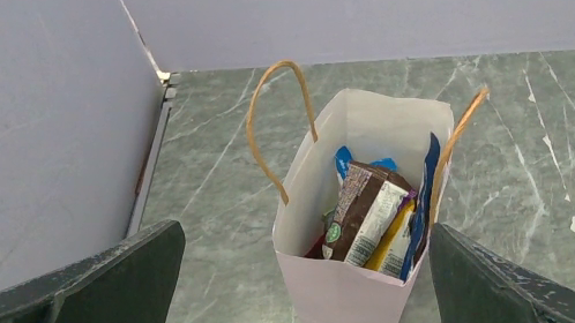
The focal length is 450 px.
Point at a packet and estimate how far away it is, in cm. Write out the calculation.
Position in the image: (373, 190)
Opposite edges: (336, 206), (389, 224)
Size in the image = sqrt((389 - 336)^2 + (224 - 206)^2) = 56 px
Actual size: about 4.4 cm
Distance = focal length * actual size / size in the image = 450 * 4.4 / 56 = 35.4 cm
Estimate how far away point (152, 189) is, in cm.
57.1
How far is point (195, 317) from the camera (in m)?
0.473
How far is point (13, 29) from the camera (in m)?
0.395
